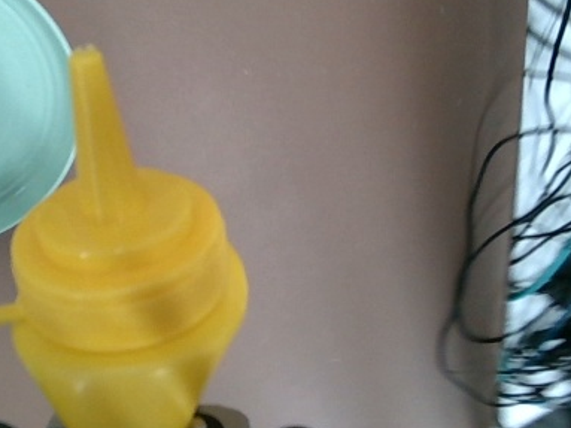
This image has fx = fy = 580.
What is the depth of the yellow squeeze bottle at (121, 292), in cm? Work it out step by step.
Real span ~ 4.6 cm
Edges: (12, 257), (235, 329)
Apparent span = sqrt((235 - 12)**2 + (329 - 257)**2) = 234 px
Depth = focal length * real span / apparent span = 580 * 4.6 / 234 = 11.4 cm
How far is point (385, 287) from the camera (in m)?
0.63
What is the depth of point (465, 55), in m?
0.49
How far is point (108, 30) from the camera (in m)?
0.37
